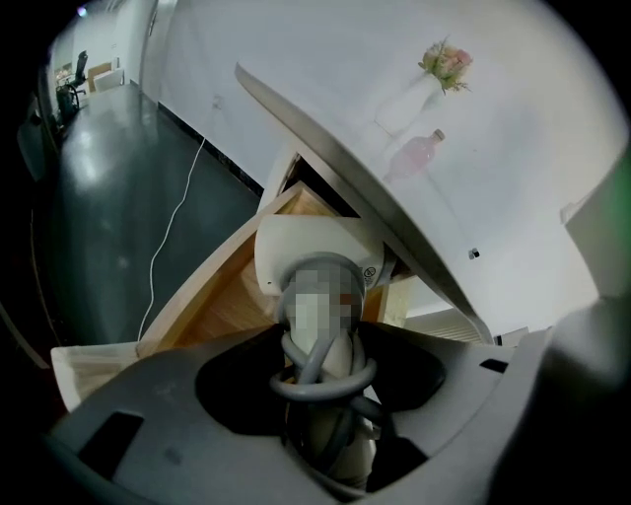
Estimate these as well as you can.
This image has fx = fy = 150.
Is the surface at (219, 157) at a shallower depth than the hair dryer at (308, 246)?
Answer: No
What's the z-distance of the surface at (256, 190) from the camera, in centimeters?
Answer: It's about 88.5 cm away.
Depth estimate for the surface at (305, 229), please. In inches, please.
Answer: Somewhere near 4.0 in.
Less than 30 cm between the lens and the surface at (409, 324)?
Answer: No
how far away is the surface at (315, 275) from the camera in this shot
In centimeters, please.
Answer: Looks like 9.0 cm.
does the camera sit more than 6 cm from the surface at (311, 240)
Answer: Yes
